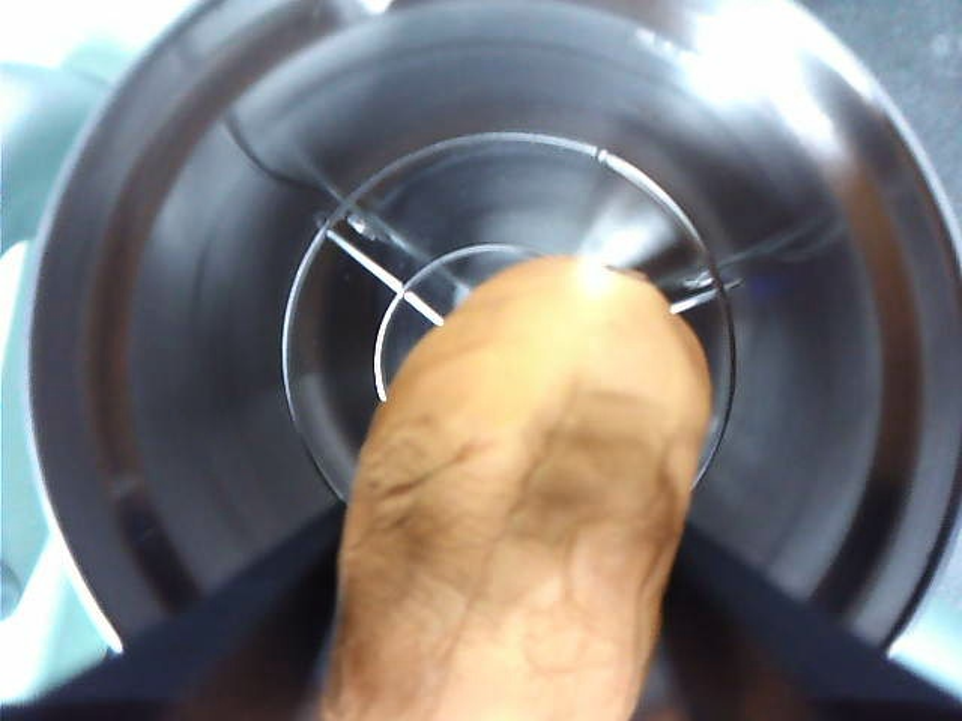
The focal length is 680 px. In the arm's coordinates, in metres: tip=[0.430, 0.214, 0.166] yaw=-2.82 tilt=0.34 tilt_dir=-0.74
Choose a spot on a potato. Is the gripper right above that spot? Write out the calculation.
Potato: pixel (519, 511)
Where the gripper would land: (498, 521)
Gap right in the picture ≈ 0.008 m
Gap up in the picture ≈ 0.015 m
Picture right, in the arm's axes = (cos(yaw), sin(yaw)) = (cos(-2.82), sin(-2.82)) = (-0.949, -0.316)
Picture up, in the arm's axes = (-sin(yaw), cos(yaw)) = (0.316, -0.949)
Move = gap right × picture right + gap up × picture up = 0.008 × (-0.949, -0.316) + 0.015 × (0.316, -0.949) = (-0.003, -0.017) m
New position = tip + move = (0.430, 0.214) + (-0.003, -0.017) = (0.427, 0.197) m
Distance to move = √((-0.003)² + (-0.017)²) = 0.017 m
Lined up (within 0.02 m)? 0.017 < 0.02, so yes
